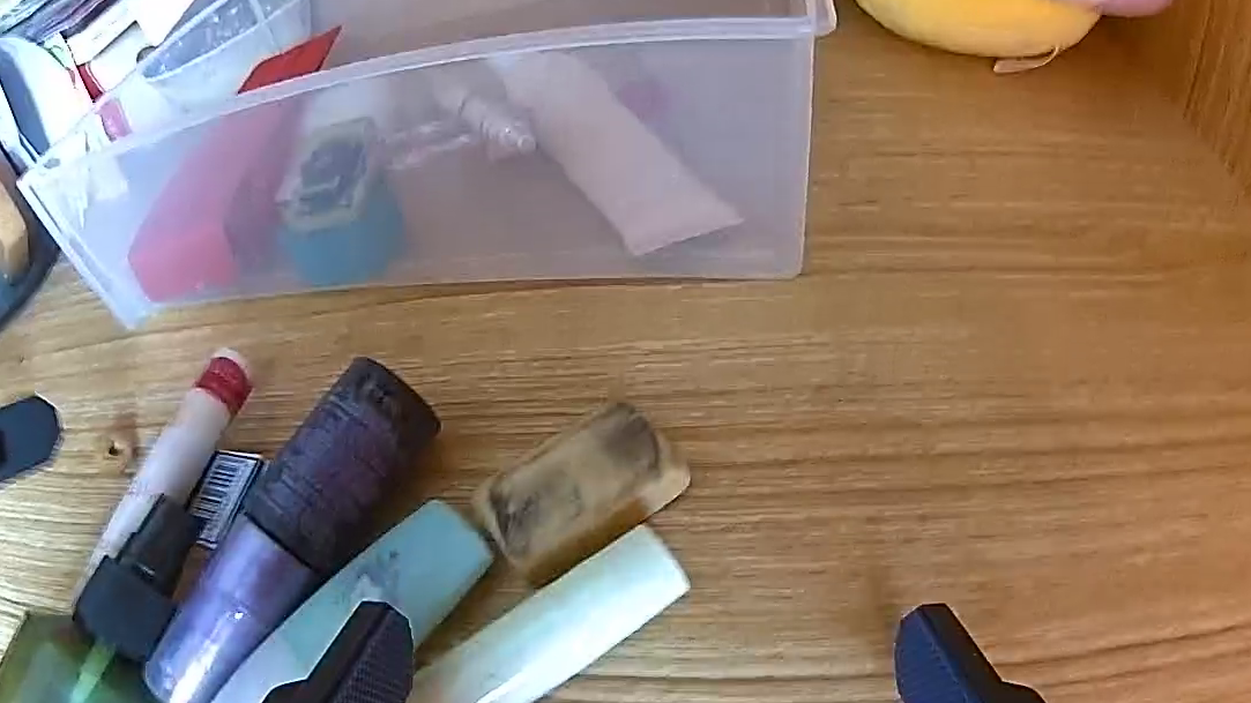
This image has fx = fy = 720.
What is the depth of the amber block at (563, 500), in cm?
14.1
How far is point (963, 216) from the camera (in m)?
0.188
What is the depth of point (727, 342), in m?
0.171
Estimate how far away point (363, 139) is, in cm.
15.3
